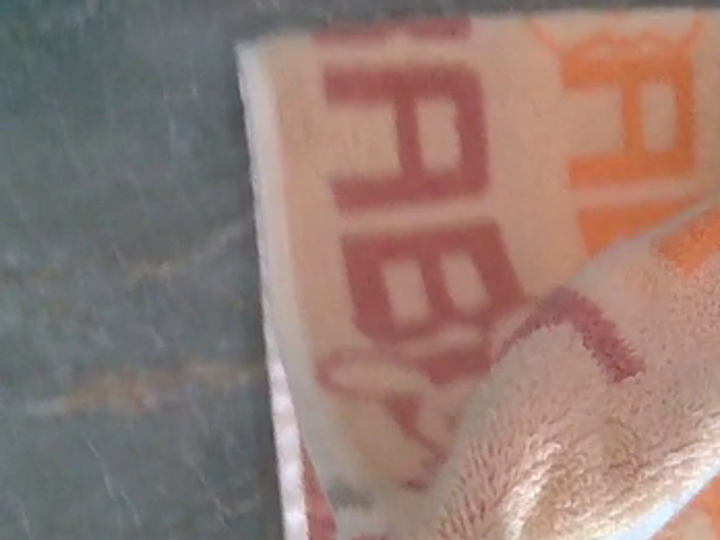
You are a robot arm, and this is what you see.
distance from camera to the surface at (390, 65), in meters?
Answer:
Estimated at 0.226 meters.
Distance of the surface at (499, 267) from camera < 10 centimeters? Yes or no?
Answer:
No.
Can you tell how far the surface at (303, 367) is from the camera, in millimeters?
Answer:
Maybe 219 millimeters.
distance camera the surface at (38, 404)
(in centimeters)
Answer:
Roughly 21.5 centimeters.
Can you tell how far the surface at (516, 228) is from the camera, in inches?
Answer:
Depth: 8.7 inches.
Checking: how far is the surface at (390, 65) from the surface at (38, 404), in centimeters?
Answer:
About 12.8 centimeters, straight-line.
